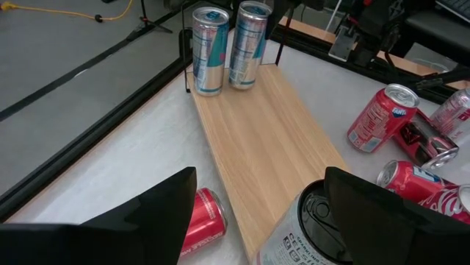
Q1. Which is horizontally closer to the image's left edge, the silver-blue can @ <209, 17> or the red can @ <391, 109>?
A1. The silver-blue can

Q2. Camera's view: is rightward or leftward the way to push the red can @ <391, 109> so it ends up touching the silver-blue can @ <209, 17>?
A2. Leftward

